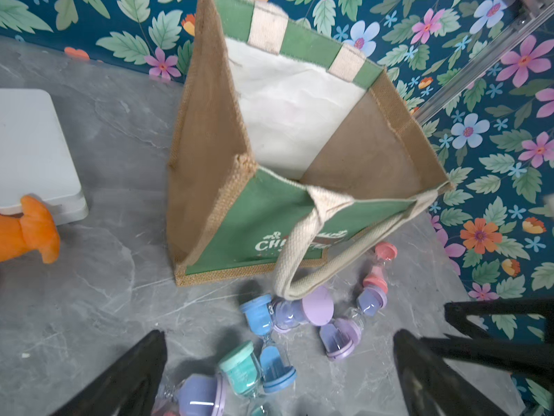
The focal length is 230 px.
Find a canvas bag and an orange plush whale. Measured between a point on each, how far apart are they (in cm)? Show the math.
Canvas bag: pixel (251, 221), depth ≈ 18.7 cm
Orange plush whale: pixel (20, 239), depth ≈ 21.5 cm
Offset across the image ≈ 21.9 cm
Depth offset = 21.5 − 18.7 = 2.8 cm
Total distance = √(offset across the image² + depth offset²) = √(21.9² + 2.8²) = 22.1 cm
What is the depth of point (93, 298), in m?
0.253
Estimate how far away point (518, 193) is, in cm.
56.2
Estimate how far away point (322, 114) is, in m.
0.374
